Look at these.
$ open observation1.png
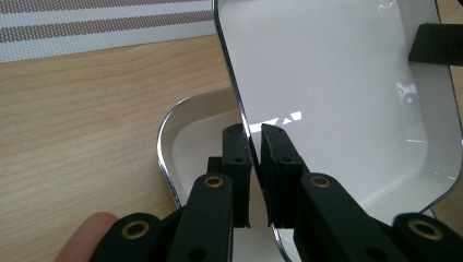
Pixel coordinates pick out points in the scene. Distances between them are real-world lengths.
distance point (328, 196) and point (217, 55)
About 15.0 centimeters.
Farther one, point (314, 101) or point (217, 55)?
Point (217, 55).
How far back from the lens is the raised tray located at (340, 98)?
About 14.9 centimeters.
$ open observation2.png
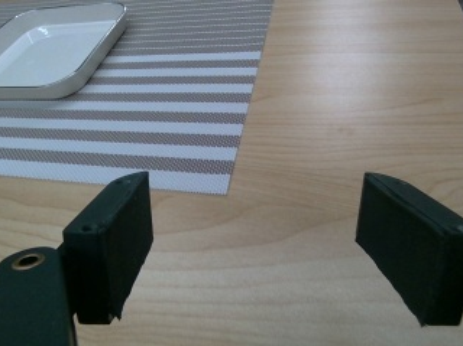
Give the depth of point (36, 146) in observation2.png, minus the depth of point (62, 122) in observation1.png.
10.8 centimeters.
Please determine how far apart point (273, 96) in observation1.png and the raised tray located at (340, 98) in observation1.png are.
About 5.4 centimeters.
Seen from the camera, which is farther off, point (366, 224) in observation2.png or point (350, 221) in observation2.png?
Point (350, 221) in observation2.png.
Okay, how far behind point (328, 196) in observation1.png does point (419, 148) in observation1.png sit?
About 10.8 centimeters.
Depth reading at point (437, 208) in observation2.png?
About 7.4 centimeters.
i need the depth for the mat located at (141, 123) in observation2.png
About 23.9 centimeters.
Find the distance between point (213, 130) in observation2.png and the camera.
About 22.2 centimeters.
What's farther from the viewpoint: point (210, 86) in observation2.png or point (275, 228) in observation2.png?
Point (210, 86) in observation2.png.
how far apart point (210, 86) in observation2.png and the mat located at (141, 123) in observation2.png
About 6.3 centimeters.
